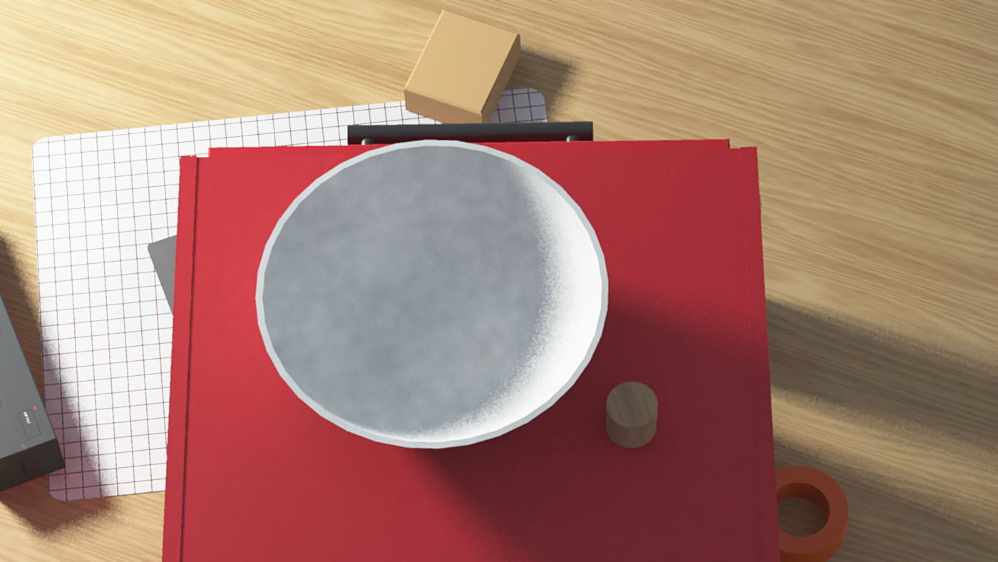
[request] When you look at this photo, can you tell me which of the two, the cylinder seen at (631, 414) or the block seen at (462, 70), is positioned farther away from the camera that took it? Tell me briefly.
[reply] It's the block.
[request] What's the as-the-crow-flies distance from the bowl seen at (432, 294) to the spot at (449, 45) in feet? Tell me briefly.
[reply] About 1.4 feet apart.
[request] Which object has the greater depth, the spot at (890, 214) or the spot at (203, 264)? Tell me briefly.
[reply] The spot at (890, 214) is further away.
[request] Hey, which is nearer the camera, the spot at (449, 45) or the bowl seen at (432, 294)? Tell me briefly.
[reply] The closer one is the bowl seen at (432, 294).
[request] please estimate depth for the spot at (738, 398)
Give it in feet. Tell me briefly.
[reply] 4.8 feet from the camera.
